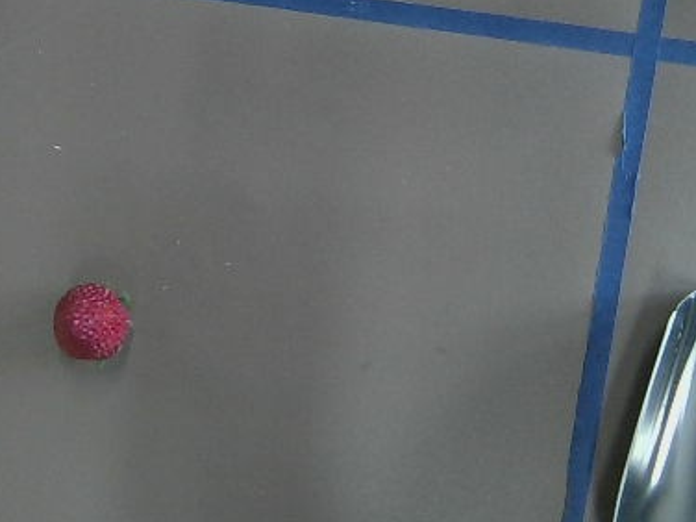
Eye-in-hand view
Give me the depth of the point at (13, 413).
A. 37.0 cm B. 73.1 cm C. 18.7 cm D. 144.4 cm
A
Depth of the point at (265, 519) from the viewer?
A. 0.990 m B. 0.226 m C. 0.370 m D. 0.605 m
C
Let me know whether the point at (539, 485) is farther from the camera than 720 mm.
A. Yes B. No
B
